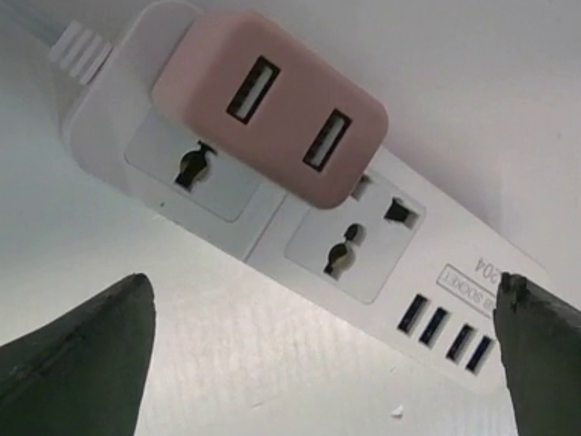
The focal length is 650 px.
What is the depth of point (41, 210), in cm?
18.1
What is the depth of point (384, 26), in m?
0.21
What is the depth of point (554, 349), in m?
0.11
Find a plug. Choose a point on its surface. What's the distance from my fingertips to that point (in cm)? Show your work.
Where the fingertips would meet: at (323, 289), depth ≈ 14.9 cm
Plug: at (249, 89), depth ≈ 12.4 cm
Forward = object depth - fingertip depth = 12.4 - 14.9 = -2.5 cm
Right of the fingertips ≈ -1.4 cm
Down from the fingertips ≈ -4.1 cm
Distance = √(forward² + right² + down²) = √((-2.5)² + (-1.4)² + (-4.1)²) = 5.0 cm
